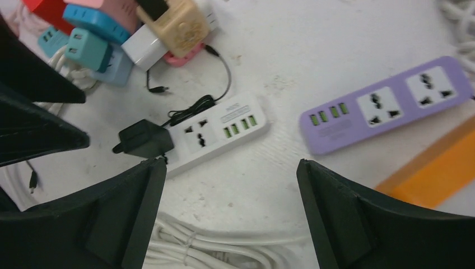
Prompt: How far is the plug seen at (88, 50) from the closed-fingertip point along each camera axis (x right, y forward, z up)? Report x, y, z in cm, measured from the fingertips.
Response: -17.8, 14.7, 12.1

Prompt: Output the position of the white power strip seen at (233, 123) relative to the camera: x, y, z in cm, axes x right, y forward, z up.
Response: -0.3, 27.6, 1.3

